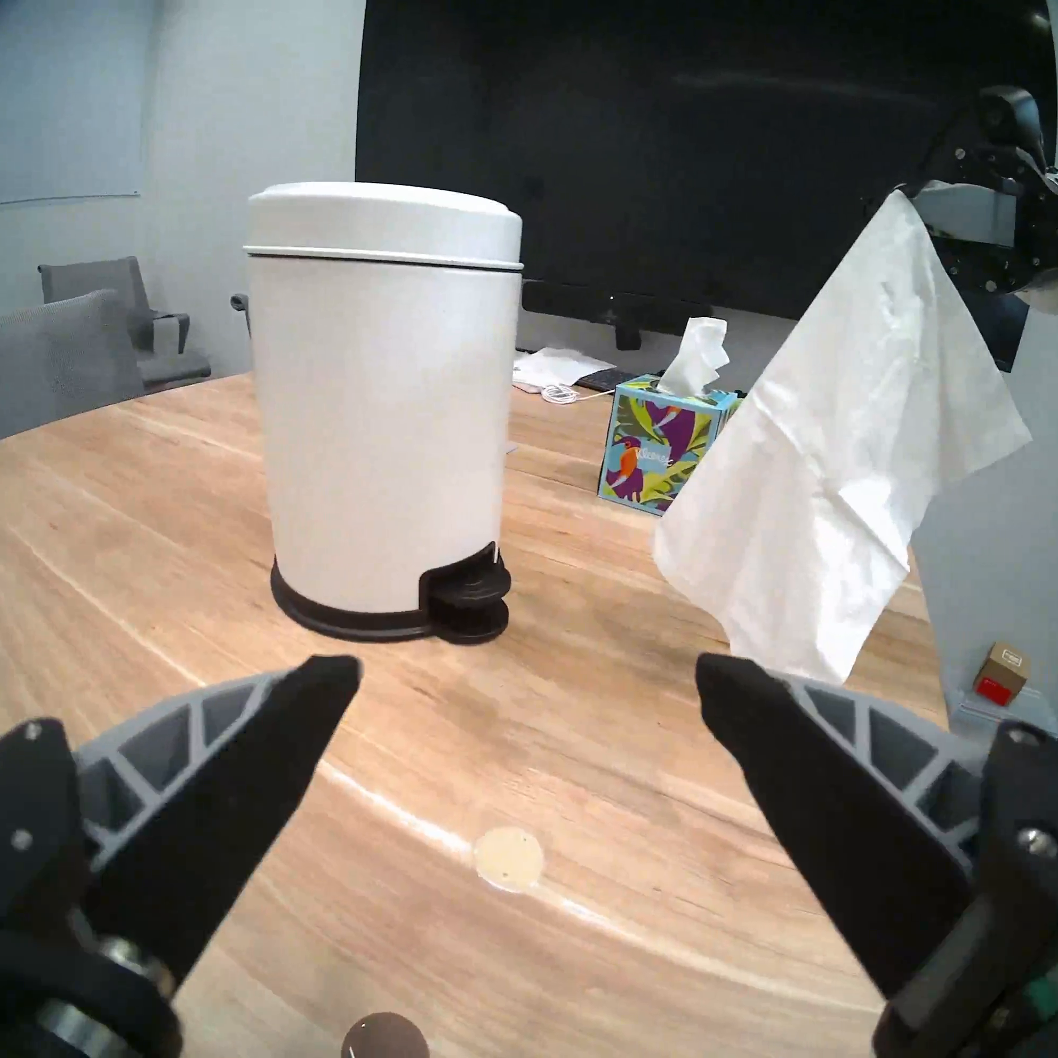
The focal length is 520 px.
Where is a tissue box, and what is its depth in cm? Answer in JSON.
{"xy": [661, 435], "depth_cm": 53.6}
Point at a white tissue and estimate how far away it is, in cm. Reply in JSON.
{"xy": [884, 402], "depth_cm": 19.9}
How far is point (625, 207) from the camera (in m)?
1.108
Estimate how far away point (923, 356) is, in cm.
20.0
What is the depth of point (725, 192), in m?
1.016
